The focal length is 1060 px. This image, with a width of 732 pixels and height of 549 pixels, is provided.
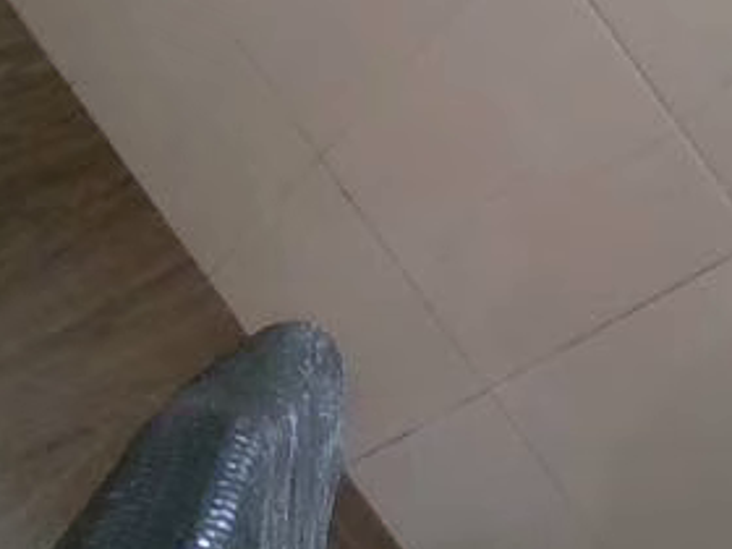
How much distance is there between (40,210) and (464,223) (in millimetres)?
384

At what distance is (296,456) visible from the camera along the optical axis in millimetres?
81

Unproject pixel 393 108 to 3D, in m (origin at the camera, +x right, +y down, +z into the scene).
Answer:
(0.019, -0.110, 0.708)

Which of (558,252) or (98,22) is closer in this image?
(558,252)

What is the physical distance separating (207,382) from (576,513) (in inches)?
28.69

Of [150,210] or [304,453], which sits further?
[150,210]

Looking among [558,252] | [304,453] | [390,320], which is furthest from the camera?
[390,320]

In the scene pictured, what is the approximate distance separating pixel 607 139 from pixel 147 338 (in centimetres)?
45.4

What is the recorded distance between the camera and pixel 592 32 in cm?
57.7

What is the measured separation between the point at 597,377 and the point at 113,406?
1.278 feet

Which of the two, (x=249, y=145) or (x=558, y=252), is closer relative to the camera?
(x=558, y=252)

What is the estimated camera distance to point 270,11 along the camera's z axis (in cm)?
75.0

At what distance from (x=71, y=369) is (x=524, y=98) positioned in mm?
436

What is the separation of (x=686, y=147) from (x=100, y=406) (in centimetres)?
50.8

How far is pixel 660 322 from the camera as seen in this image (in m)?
0.635

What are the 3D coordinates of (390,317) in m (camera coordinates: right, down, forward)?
(0.020, 0.033, 0.812)

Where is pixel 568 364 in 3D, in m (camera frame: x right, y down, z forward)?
(0.137, 0.061, 0.706)

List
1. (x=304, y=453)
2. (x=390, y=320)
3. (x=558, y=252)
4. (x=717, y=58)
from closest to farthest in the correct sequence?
(x=304, y=453) < (x=717, y=58) < (x=558, y=252) < (x=390, y=320)

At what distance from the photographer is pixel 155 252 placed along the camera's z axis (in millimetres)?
936

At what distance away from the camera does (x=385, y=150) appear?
73.1 cm

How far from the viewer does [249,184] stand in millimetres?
856

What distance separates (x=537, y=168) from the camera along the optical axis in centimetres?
64.6

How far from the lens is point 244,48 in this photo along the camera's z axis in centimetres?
78.9
